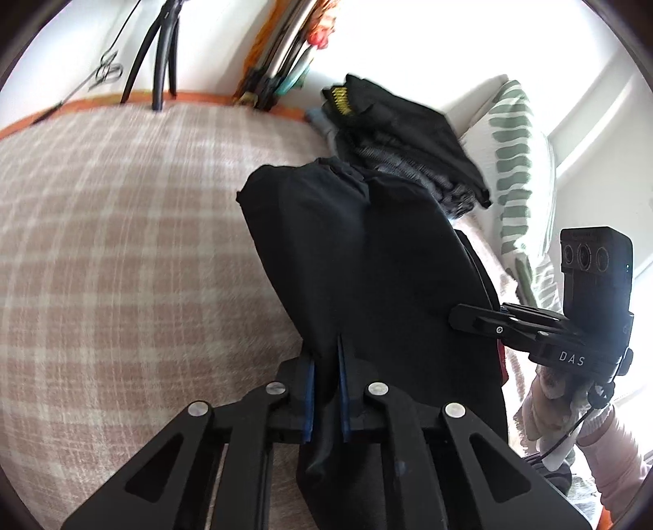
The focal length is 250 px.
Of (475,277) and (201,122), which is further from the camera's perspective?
(201,122)

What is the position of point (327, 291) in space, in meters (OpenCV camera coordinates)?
(0.001, 0.009, 0.118)

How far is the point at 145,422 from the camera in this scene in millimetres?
96

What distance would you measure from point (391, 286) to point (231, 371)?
0.11 metres

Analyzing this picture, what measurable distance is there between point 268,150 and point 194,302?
228 millimetres

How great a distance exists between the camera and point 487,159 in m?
0.50

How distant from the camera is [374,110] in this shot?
24.7 centimetres

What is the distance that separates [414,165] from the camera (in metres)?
0.28

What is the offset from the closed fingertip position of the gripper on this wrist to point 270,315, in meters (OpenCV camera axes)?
(-0.038, -0.004, 0.045)

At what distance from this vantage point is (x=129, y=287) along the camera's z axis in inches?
5.28

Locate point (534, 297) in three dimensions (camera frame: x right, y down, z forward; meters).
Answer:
(0.514, 0.062, 0.449)

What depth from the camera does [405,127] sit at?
25.3cm

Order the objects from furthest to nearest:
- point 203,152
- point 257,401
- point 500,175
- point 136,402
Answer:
1. point 500,175
2. point 203,152
3. point 136,402
4. point 257,401

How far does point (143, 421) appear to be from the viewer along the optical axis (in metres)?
0.10

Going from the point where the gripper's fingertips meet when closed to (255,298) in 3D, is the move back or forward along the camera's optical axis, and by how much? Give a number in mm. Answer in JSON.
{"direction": "forward", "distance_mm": 47}

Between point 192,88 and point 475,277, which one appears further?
point 192,88

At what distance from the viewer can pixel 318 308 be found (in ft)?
0.37

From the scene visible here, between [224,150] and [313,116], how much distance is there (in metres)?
0.23

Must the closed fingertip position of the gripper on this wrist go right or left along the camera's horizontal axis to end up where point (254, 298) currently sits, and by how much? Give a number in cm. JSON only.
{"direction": "left", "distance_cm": 5.1}

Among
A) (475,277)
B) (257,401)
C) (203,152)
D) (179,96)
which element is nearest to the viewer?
(257,401)

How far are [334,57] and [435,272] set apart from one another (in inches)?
18.41

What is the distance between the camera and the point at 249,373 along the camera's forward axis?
0.14 meters

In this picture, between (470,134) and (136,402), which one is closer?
(136,402)

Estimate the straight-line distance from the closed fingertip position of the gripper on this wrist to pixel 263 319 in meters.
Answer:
0.06

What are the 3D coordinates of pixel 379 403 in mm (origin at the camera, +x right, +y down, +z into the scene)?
(16, 39, 66)

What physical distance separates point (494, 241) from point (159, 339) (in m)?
0.68

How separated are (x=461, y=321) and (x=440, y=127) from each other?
37.5cm
